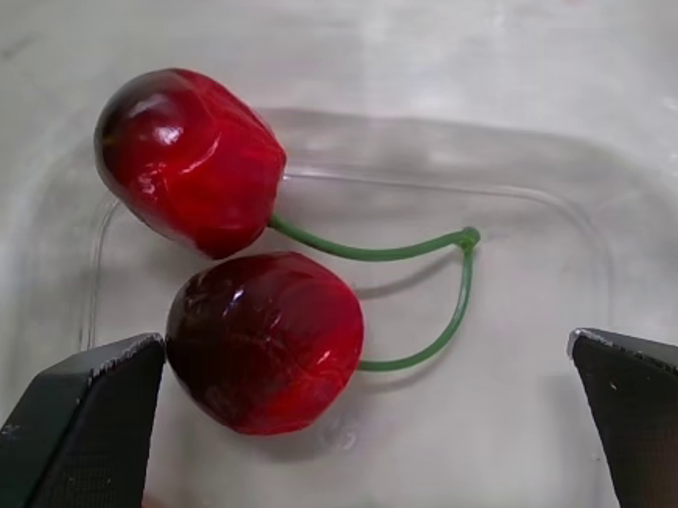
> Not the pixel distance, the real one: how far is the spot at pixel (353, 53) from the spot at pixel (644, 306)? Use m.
0.075 m.
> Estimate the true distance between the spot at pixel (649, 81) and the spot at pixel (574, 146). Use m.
0.022 m.
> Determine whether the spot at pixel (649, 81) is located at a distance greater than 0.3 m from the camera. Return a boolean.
False
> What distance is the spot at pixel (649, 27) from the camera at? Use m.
0.129 m.
